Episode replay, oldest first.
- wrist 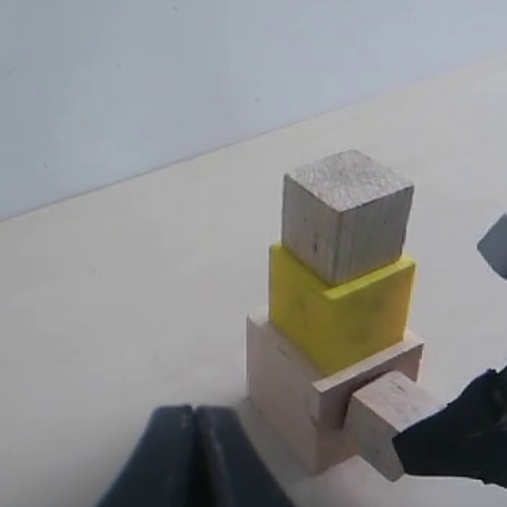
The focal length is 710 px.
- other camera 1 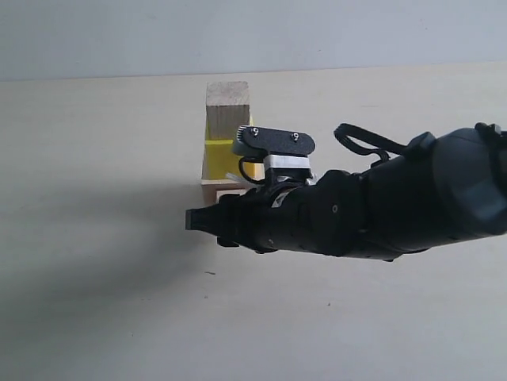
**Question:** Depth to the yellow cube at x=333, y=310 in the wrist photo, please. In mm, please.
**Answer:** approx. 354 millimeters

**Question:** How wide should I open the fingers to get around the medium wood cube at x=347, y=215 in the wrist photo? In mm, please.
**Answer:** approx. 71 millimeters

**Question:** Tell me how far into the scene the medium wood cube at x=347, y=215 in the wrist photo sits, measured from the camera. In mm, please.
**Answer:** approx. 331 millimeters

